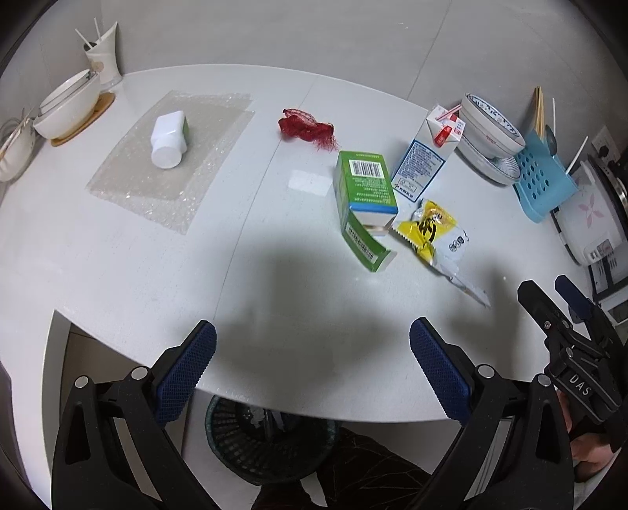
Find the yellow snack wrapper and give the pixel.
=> [436, 235]
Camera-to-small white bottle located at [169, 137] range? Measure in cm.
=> 20.9 centimeters.
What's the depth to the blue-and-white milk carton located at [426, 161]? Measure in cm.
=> 22.4 centimeters.
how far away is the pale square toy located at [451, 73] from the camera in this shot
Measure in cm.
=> Not in frame.
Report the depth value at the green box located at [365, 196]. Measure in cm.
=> 20.2 centimeters.
